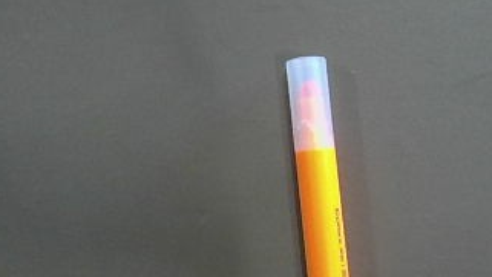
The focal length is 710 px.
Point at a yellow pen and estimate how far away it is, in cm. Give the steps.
Position in the image: (327, 262)
Edge pixels: (304, 236), (343, 232)
Span in pixels = sqrt((343 - 304)^2 + (236 - 232)^2) = 39 px
Actual span ≈ 1.5 cm
Depth = focal length * actual span / span in pixels = 710 * 1.5 / 39 = 27.3 cm
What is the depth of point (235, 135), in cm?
28.3
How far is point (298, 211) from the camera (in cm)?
27.9
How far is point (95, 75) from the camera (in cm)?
28.9
